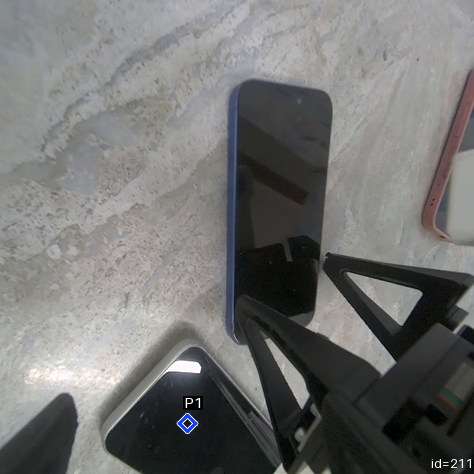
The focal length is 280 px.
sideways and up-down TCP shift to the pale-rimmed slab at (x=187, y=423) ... 6 mm left, 76 mm down.
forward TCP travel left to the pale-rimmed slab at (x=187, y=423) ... 44 mm.
